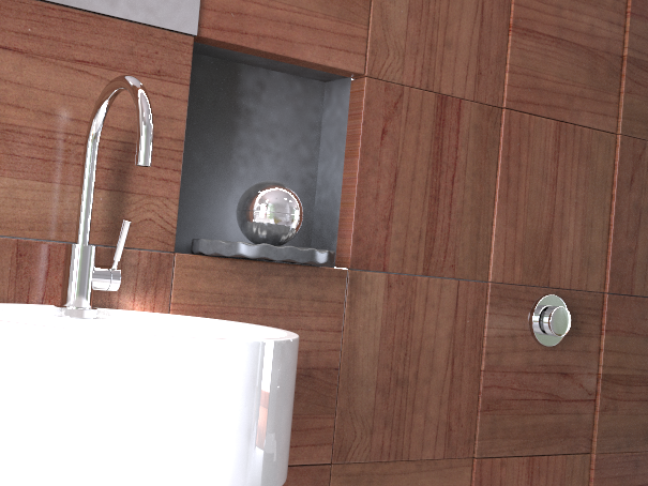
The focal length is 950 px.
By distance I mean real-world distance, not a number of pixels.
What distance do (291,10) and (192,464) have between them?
2.63 ft

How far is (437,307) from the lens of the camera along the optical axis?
1667 millimetres

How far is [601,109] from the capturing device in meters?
1.90

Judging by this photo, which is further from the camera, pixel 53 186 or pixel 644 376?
pixel 644 376

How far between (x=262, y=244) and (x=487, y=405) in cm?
62

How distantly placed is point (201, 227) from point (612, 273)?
2.84 feet

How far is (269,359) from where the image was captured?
100 centimetres

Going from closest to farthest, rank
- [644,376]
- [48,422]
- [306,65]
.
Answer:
[48,422]
[306,65]
[644,376]

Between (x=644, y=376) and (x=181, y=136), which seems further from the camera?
(x=644, y=376)

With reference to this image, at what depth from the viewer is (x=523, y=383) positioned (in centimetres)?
179

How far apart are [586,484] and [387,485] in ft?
1.65

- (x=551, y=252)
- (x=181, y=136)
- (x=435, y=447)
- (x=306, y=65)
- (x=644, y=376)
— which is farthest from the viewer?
(x=644, y=376)

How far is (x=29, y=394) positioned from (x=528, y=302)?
3.64 ft

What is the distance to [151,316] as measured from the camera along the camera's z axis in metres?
1.30

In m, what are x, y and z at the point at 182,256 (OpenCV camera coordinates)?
(-0.21, 0.02, 1.38)

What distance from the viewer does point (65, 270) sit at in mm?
1223

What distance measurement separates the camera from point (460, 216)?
5.55 feet

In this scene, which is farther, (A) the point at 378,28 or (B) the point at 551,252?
(B) the point at 551,252

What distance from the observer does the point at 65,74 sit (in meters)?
1.27

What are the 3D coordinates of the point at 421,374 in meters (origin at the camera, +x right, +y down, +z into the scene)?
(0.17, 0.23, 1.65)

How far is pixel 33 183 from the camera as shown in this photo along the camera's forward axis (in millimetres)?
1247

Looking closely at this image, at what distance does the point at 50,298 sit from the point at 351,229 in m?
0.52

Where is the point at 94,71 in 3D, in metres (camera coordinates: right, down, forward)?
(-0.32, -0.24, 1.29)
